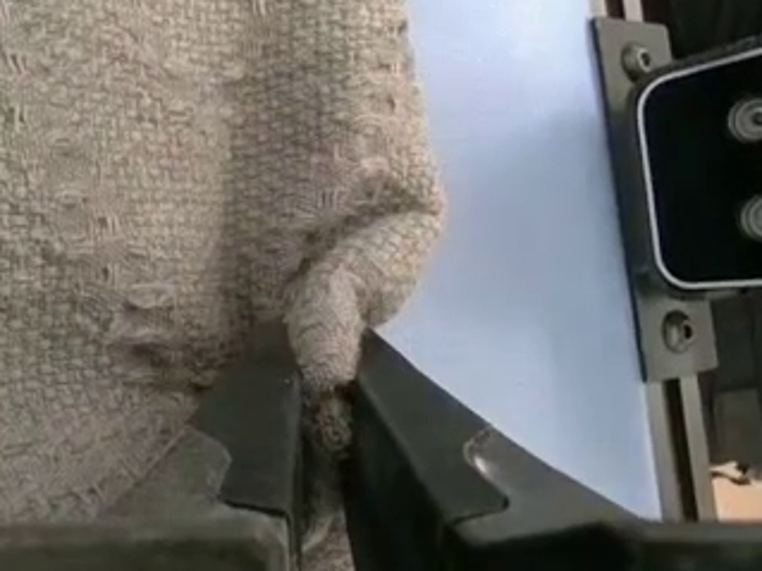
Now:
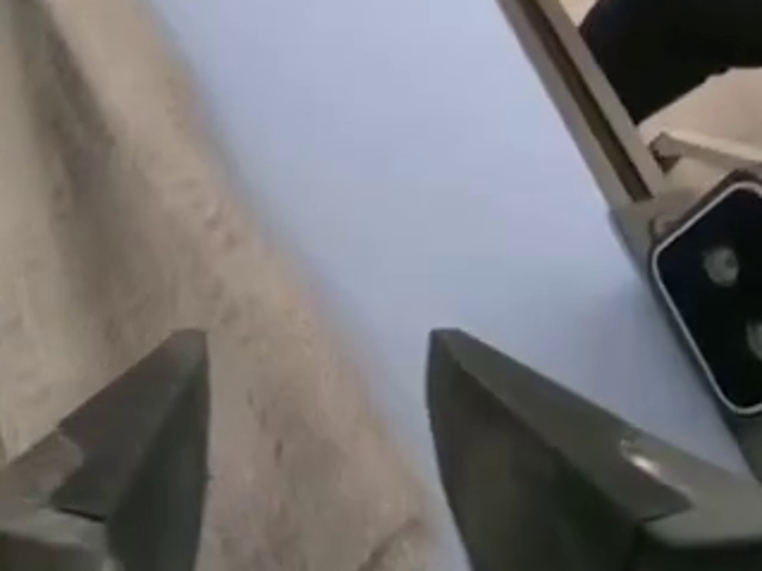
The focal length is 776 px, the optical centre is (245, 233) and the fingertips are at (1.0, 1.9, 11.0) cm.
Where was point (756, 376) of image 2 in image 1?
[720, 249]
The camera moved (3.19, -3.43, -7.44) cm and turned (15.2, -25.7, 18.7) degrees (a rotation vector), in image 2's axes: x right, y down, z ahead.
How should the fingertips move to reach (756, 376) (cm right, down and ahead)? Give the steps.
In image 1: (720, 249)
Lens distortion: small
With the camera's turn undone = (720, 249) rotated by (-15.2, 25.7, -18.7) degrees = (1463, 201)
Shift in x = 1463 − 756 = 707 px
Pixels from centre = 1463 − 245 = 1218 px
Depth = (focal length × move right − pixels from centre × move ahead) ÷ shift = (776 × 3.19 − 1218 × (-7.44)) ÷ 707 = (2475.44 − (-9061.92)) ÷ 707 = 11537.36 ÷ 707 = 16.3 cm
Right of the camera ≈ 10.9 cm
Down from the camera ≈ 3.0 cm
From the fingertips = (right, down, depth) − fingertips = (10.9, 3.0, 16.3) − (1.0, 1.9, 11.0) = (9.9, 1.1, 5.3) cm
If I closed now, would that point be between the fingertips? no
